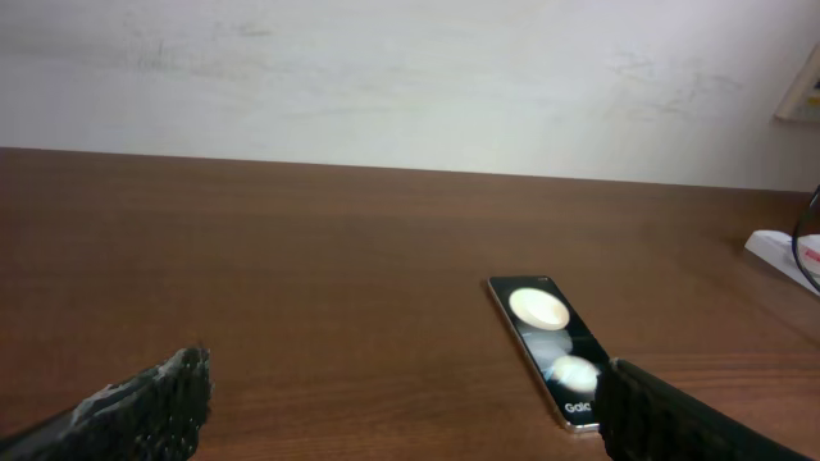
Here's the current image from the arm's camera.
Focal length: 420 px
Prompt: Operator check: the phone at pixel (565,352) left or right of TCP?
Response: Right.

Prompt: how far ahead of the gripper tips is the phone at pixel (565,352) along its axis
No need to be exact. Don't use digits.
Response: Nineteen centimetres.

